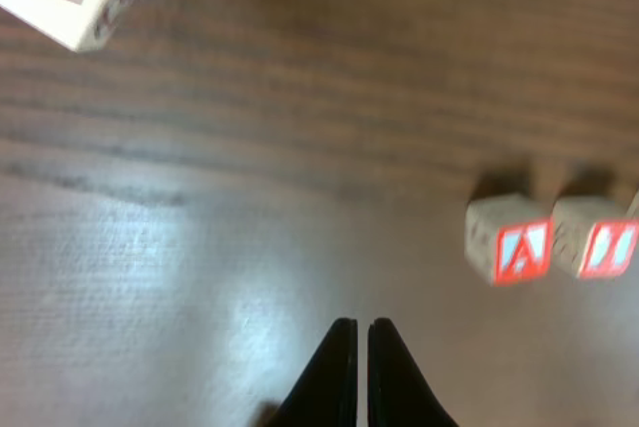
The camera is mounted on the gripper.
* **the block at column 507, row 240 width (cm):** 4.1
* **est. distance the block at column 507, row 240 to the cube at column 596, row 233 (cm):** 5.0
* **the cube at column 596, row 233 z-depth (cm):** 21.4
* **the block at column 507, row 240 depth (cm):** 20.1
